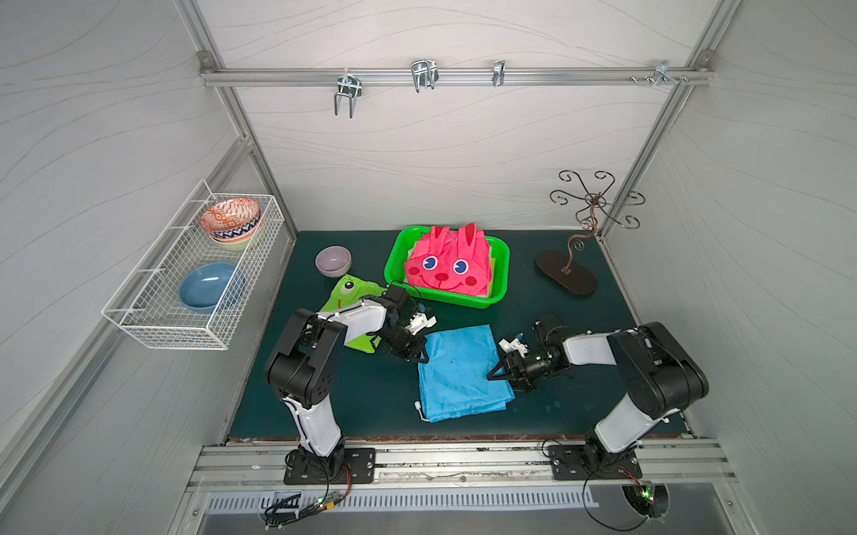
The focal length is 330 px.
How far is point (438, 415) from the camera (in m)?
0.810
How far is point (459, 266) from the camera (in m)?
1.034
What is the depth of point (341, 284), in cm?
106.0
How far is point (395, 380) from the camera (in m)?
0.875
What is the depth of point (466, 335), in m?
0.941
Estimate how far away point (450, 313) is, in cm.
105.7
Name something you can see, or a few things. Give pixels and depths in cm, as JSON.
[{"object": "pink bunny raincoat", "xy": [458, 261], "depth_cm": 103.6}, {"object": "small purple bowl", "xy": [333, 261], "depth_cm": 110.6}, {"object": "dark metal jewelry stand", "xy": [556, 270], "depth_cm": 110.6}]
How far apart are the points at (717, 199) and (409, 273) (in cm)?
81.9
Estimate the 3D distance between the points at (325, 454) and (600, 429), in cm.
54.5
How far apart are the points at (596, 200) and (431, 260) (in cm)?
50.4
